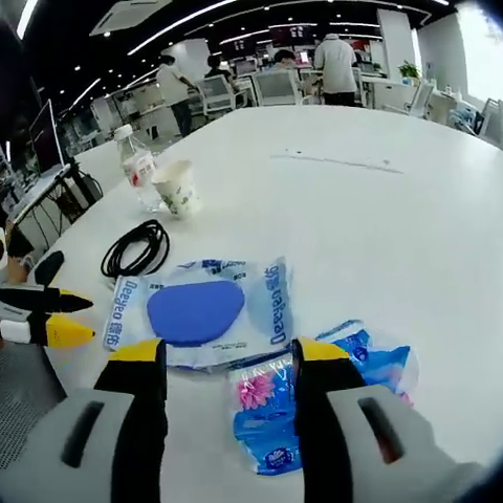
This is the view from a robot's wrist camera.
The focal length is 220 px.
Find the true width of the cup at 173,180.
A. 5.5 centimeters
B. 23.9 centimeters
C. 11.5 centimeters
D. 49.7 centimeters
A
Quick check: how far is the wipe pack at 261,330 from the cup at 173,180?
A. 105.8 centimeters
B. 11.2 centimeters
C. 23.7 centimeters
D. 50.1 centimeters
C
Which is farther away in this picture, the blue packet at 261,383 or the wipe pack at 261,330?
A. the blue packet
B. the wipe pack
B
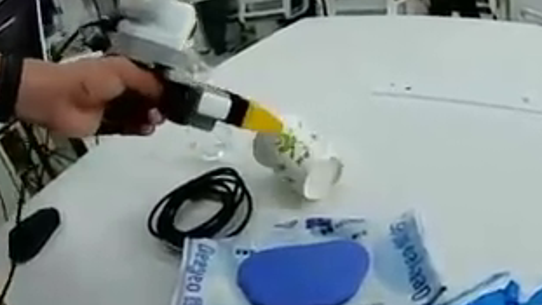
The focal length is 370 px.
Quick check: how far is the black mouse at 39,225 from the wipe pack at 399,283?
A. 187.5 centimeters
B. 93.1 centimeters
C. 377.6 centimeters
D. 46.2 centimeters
D
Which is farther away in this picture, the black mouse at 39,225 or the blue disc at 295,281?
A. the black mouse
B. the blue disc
A
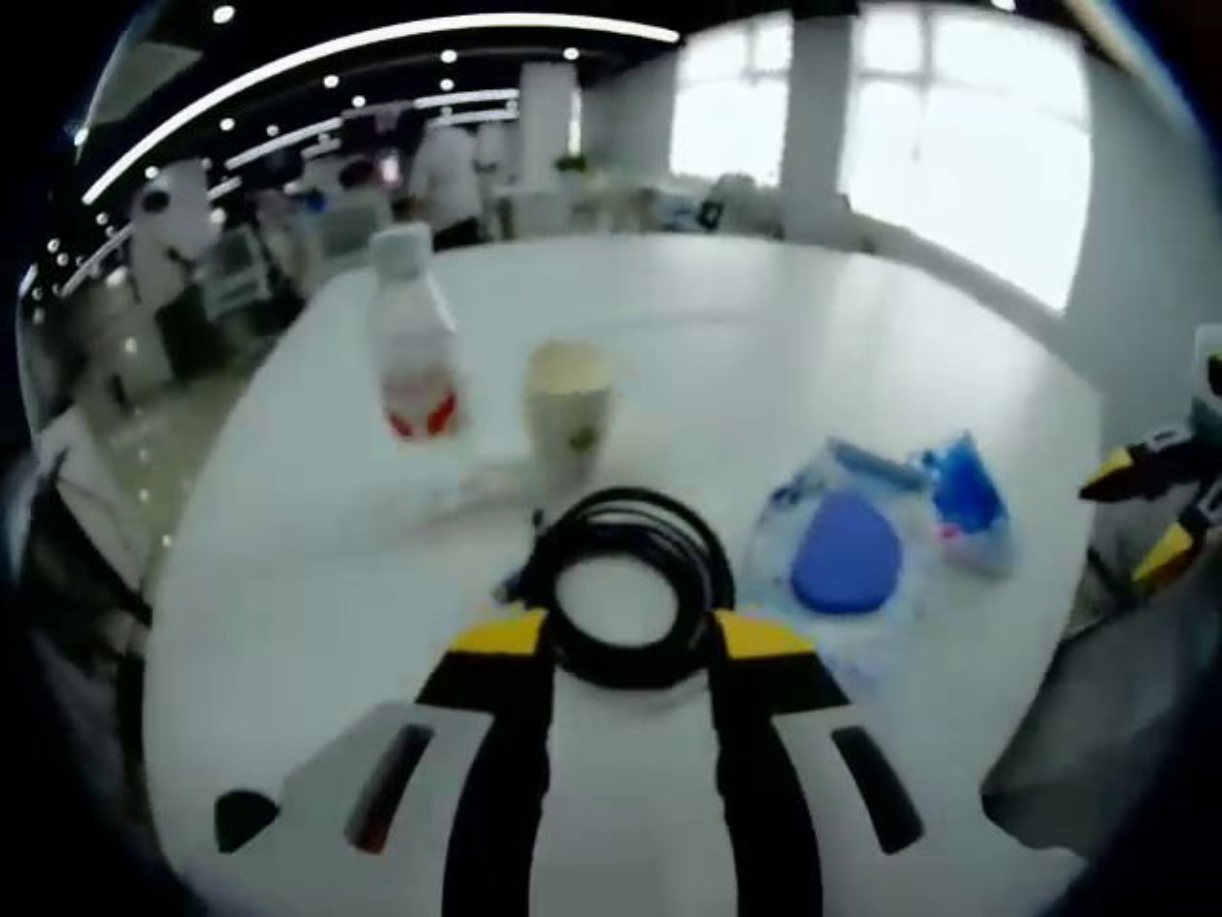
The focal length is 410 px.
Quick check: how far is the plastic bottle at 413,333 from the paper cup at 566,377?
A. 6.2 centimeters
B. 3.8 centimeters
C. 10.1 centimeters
C
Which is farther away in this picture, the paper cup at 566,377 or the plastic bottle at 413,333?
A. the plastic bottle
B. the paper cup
B
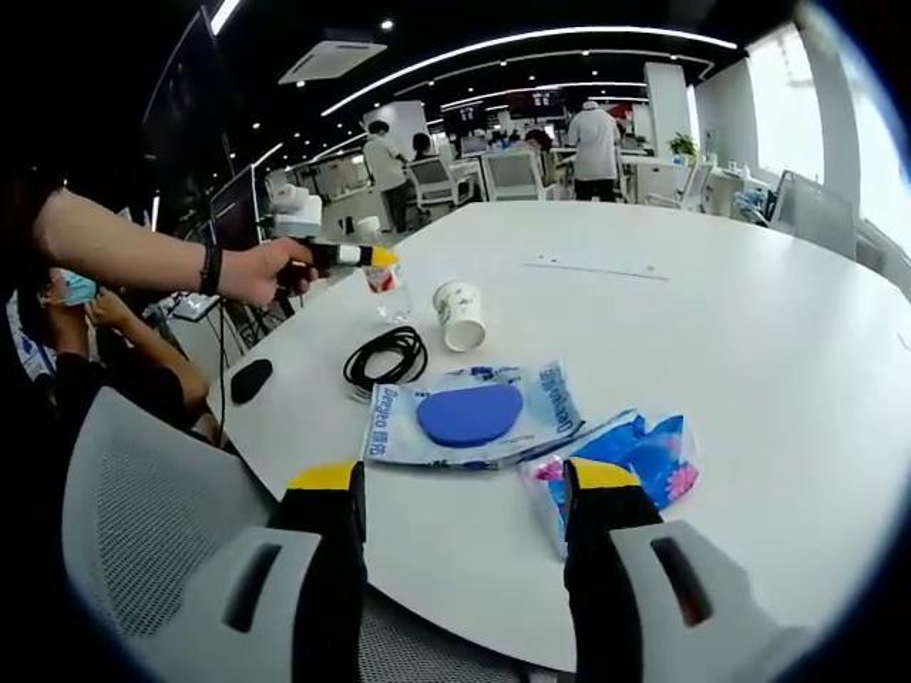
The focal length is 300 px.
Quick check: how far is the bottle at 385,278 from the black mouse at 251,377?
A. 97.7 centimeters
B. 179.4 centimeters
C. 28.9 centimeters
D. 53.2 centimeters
C
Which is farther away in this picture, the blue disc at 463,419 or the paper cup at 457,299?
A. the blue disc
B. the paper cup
B
